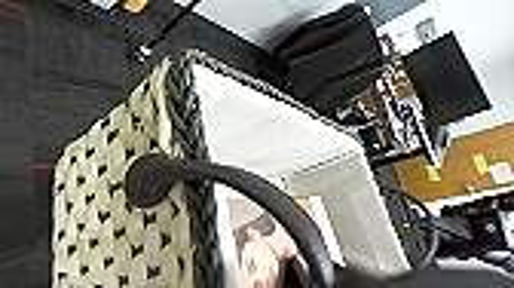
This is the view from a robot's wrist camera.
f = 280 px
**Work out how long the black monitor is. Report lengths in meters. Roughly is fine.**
about 0.6 meters

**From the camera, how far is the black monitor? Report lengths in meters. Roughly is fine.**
about 1.9 meters

